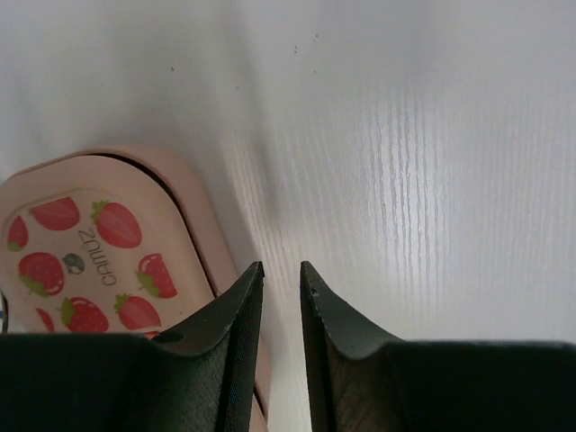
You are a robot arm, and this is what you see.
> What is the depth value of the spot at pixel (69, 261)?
about 15.2 centimetres
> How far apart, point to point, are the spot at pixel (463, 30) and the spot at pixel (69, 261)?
about 20.9 centimetres
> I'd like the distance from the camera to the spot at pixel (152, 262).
about 14.7 centimetres
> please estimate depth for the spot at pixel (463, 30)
about 16.5 centimetres
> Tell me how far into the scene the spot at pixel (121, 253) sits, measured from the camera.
about 14.7 centimetres
